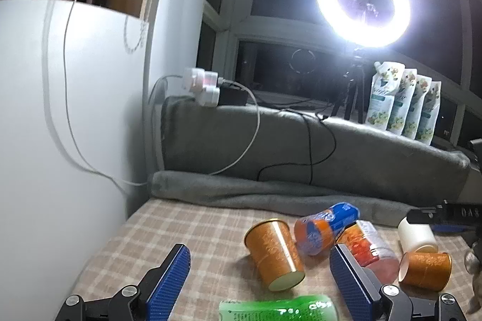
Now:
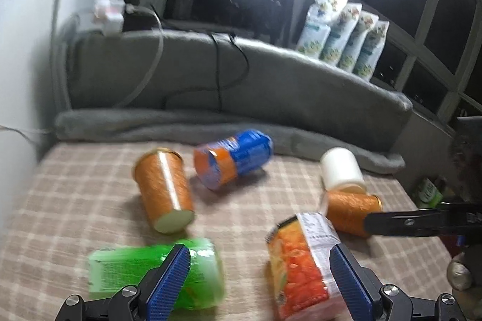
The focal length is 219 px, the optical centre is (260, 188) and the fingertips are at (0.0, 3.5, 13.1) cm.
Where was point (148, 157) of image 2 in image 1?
[260, 225]
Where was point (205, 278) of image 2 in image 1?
out of view
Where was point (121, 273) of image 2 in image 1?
out of view
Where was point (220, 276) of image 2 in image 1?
out of view
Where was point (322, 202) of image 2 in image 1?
[402, 263]
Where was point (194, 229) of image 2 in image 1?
[298, 288]
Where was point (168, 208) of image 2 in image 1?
[285, 270]
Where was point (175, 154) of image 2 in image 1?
[285, 224]
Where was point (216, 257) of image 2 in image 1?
[334, 308]
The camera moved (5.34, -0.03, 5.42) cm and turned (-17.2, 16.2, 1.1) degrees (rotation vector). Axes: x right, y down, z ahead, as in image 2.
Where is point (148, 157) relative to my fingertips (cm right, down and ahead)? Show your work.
In image 1: (260, 225)
Lens distortion: too large to triangulate
Depth ≈ 23.6 cm
Right of the camera ≈ -13.4 cm
Down from the camera ≈ -3.8 cm
Offset = (right, down, depth) - fingertips = (-13.4, -3.8, 23.6) - (0.0, 3.5, 13.1) = (-13.4, -7.3, 10.5) cm
Between the fingers? no
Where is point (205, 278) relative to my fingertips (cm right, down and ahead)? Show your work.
In image 1: out of view, so can't triangulate
Depth ≈ 15.8 cm
Right of the camera ≈ -4.3 cm
Down from the camera ≈ 7.1 cm
Offset = (right, down, depth) - fingertips = (-4.3, 7.1, 15.8) - (0.0, 3.5, 13.1) = (-4.3, 3.6, 2.7) cm
Between the fingers? no
